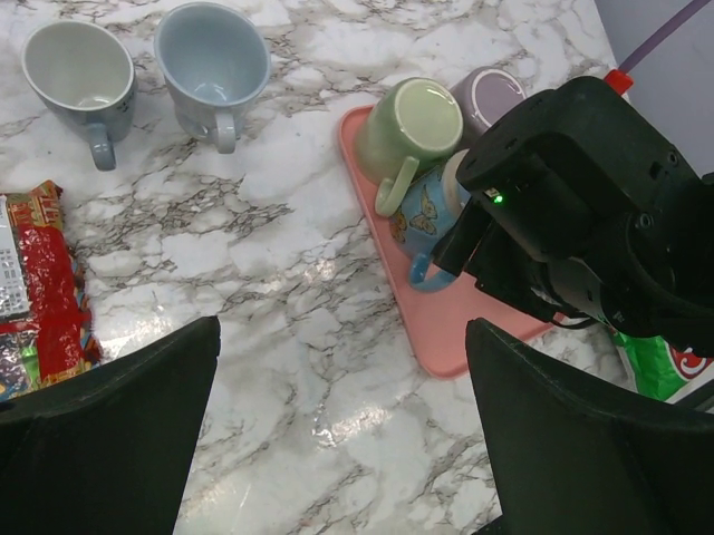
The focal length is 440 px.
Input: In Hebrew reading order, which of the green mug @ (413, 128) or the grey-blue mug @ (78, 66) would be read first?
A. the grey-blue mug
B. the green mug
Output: B
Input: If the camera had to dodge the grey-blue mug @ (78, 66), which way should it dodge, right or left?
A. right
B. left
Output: A
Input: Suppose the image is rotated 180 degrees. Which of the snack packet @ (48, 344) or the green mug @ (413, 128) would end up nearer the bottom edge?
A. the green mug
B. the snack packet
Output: A
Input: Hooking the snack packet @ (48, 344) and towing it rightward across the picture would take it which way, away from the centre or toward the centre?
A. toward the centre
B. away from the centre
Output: A
